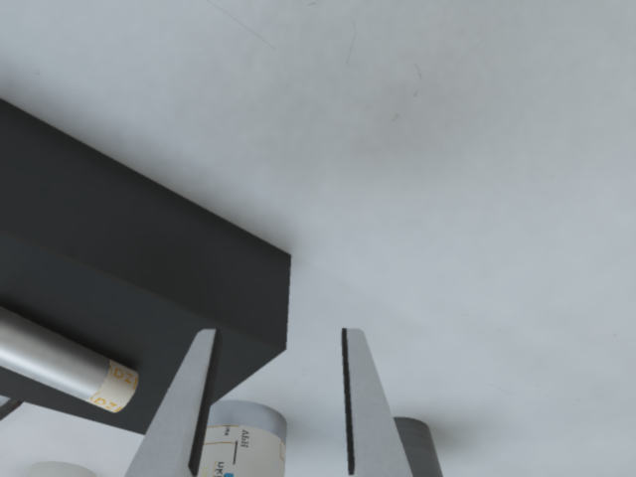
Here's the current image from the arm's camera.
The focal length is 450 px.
1. The spot at pixel (316, 331) or the spot at pixel (97, 234): which one is nearer the camera? Answer in JSON.
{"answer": "spot at pixel (97, 234)"}
2. how far is it the battery at (64, 363) to the box at (127, 271)
Use inches. Answer in JSON.
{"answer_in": 1.4}
3. What's the 3D distance the spot at pixel (620, 320) to the spot at pixel (97, 234) (inches)? Answer in JSON.
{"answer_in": 9.1}
4. As seen in the photo, which lies farther from the camera: the spot at pixel (64, 158) or the spot at pixel (332, 448)? Answer in JSON.
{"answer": "spot at pixel (332, 448)"}
5. the box at (127, 271) vs the spot at pixel (620, 320), which is further away
Answer in JSON.
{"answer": "spot at pixel (620, 320)"}
